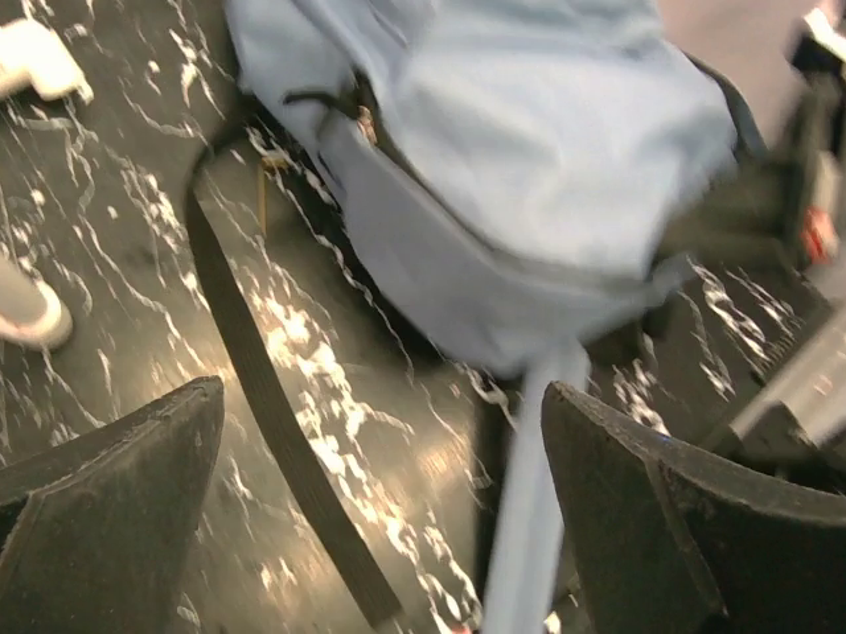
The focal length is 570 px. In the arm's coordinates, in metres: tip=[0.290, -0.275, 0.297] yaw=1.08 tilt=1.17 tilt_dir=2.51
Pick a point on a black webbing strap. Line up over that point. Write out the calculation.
Black webbing strap: pixel (276, 411)
Where the gripper would land: (258, 445)
Error right in the picture ≈ 0.012 m
Error up in the picture ≈ 0.024 m
Picture right, in the arm's axes = (cos(yaw), sin(yaw)) = (cos(1.08), sin(1.08)) = (0.471, 0.882)
Picture up, in the arm's axes = (-sin(yaw), cos(yaw)) = (-0.882, 0.471)
Move = error right × picture right + error up × picture up = 0.012 × (0.471, 0.882) + 0.024 × (-0.882, 0.471) = (-0.016, 0.022) m
Goal = tip + move = (0.290, -0.275) + (-0.016, 0.022) = (0.274, -0.253) m
Length of the move = √((-0.016)² + 0.022²) = 0.027 m
Lined up already (within 0.02 m)? 0.027 ≥ 0.02, so no
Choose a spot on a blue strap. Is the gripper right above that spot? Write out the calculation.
Blue strap: pixel (528, 502)
Where the gripper would land: (258, 445)
Error right in the picture ≈ 0.215 m
Error up in the picture ≈ -0.041 m
Picture right, in the arm's axes = (cos(yaw), sin(yaw)) = (cos(1.08), sin(1.08)) = (0.471, 0.882)
Picture up, in the arm's axes = (-sin(yaw), cos(yaw)) = (-0.882, 0.471)
Move = error right × picture right + error up × picture up = 0.215 × (0.471, 0.882) + (-0.041) × (-0.882, 0.471) = (0.137, 0.170) m
Goal = tip + move = (0.290, -0.275) + (0.137, 0.170) = (0.427, -0.105) m
Length of the move = √(0.137² + 0.170²) = 0.218 m
Lined up (within 0.02 m)? 0.218 ≥ 0.02, so no
